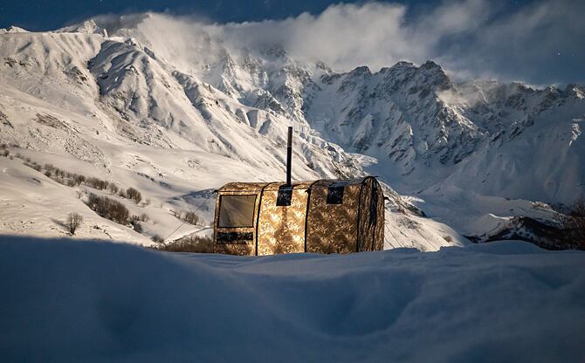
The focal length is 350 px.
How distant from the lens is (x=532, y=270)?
7.64ft

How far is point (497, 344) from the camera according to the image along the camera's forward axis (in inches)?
64.6

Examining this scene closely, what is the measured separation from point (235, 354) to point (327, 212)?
803 cm

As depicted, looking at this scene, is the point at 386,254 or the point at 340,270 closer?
the point at 340,270

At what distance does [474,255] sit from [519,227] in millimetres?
53304

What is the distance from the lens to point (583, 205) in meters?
14.0

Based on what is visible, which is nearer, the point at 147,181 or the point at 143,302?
the point at 143,302

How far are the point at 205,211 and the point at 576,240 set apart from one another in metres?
17.4

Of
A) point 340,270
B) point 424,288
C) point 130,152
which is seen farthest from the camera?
point 130,152

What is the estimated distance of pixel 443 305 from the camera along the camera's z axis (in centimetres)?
219

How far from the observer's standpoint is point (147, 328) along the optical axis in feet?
5.79

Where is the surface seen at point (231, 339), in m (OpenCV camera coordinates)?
(-0.32, 0.84, 1.83)

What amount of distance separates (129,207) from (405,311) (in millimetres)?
15612

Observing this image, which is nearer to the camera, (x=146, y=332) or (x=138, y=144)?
(x=146, y=332)

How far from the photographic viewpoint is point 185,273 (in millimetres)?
2166

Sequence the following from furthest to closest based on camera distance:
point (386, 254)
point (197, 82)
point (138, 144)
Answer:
point (197, 82)
point (138, 144)
point (386, 254)

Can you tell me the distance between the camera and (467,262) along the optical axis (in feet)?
9.71

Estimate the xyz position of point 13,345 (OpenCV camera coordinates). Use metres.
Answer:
(-1.17, 0.69, 1.46)

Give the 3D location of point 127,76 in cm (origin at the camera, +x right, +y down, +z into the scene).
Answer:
(-2514, -1607, 5284)

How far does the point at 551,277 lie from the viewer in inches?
89.0

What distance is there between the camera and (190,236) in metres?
13.4

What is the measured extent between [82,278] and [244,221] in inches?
331

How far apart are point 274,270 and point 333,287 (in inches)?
34.8
